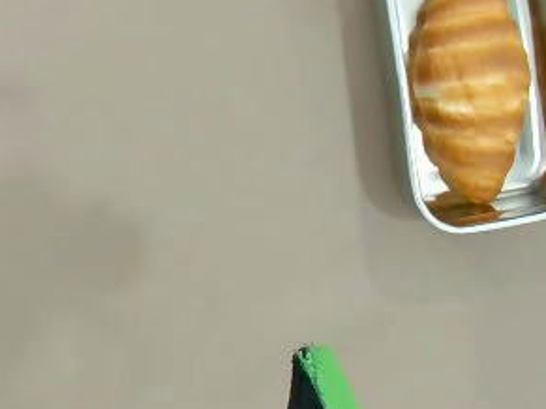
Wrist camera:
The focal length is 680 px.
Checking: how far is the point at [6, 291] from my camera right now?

388 millimeters

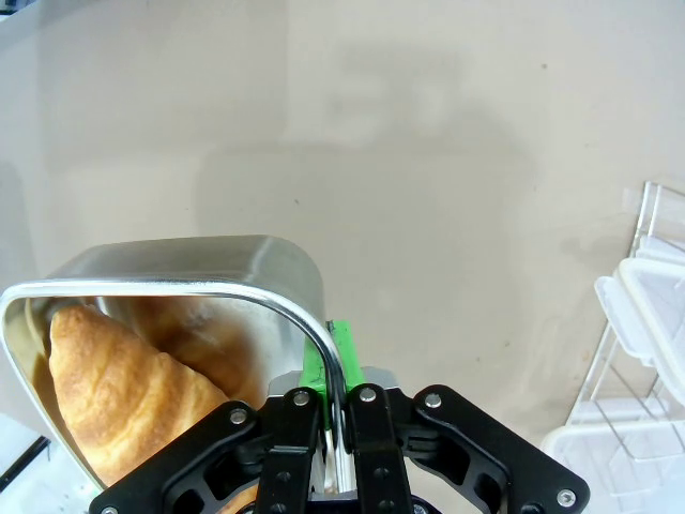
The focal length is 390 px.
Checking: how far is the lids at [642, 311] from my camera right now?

175 millimeters

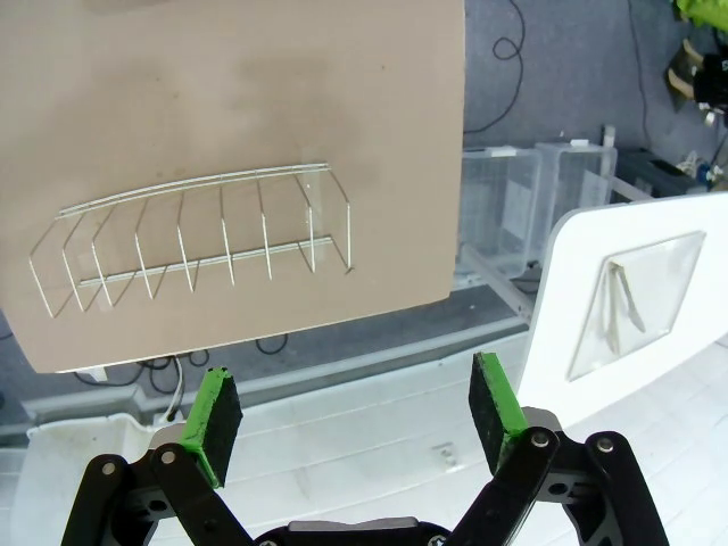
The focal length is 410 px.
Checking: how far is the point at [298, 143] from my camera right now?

402 millimeters

